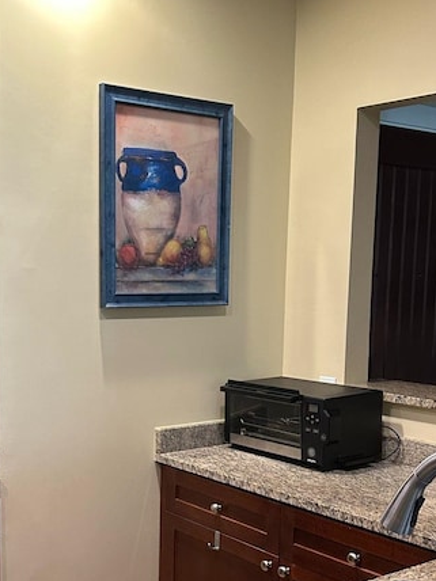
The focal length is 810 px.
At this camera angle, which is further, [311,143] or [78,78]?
[311,143]

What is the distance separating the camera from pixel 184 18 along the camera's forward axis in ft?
9.19

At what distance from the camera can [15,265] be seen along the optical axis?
2399mm

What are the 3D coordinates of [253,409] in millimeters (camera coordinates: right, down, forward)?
(122, 411, 2813)

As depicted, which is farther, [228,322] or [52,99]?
[228,322]

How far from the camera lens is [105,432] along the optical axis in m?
2.62

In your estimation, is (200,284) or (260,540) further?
(200,284)

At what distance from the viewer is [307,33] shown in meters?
3.11

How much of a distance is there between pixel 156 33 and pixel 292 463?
146 cm

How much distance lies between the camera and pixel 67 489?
2522 mm

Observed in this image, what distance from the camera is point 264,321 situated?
10.2 feet

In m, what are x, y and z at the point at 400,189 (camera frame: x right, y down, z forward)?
(0.75, -0.41, 3.53)

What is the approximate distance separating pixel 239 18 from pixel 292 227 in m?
0.75

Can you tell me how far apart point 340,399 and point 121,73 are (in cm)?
123

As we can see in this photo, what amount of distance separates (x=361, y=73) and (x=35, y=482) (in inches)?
68.5

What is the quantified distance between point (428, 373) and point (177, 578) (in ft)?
5.12

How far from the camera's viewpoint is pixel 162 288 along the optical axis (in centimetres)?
274

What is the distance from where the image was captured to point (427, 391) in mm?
2817

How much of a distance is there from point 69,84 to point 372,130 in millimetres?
1093

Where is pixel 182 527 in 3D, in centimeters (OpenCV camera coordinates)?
(-12, 79, 267)

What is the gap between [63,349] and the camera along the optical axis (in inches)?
98.9
